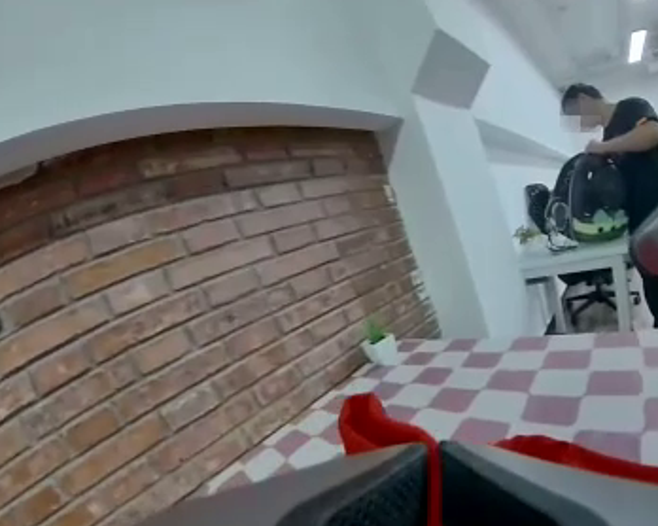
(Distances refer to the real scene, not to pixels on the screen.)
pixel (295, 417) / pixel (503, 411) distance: 18.4 inches
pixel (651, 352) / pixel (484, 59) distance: 43.8 inches
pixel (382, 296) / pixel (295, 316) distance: 11.3 inches
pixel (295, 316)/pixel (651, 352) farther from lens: Pixel (295, 316)
